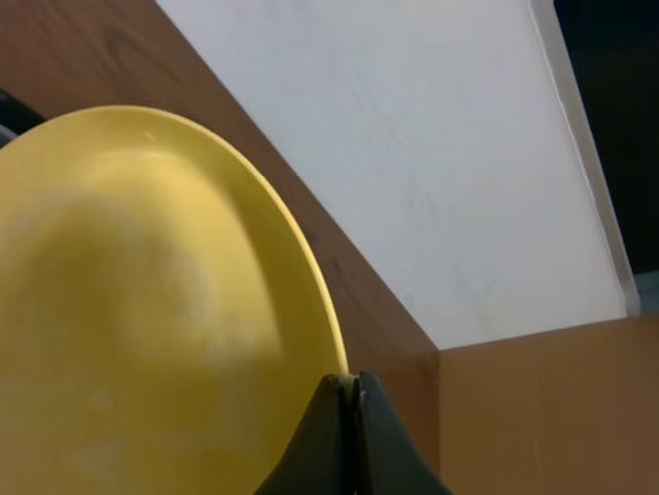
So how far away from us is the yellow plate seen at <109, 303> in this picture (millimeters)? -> 138 mm
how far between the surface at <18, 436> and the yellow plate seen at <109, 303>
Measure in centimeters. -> 5.0 cm
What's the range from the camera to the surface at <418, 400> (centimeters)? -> 80.0 cm
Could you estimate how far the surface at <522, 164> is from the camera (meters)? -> 0.607 m
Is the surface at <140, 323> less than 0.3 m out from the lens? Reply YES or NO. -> YES
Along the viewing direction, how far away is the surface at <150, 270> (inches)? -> 5.3 in
